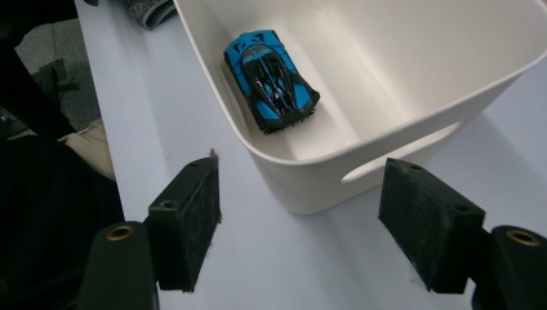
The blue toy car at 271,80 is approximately 2.4 inches in width.
